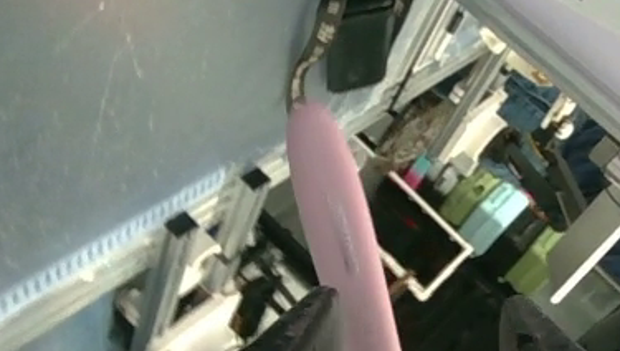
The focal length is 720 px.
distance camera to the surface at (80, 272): 757 mm
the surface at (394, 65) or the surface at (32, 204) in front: the surface at (32, 204)
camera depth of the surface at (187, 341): 1071 mm
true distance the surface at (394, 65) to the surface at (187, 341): 498 mm
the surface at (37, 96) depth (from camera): 514 mm
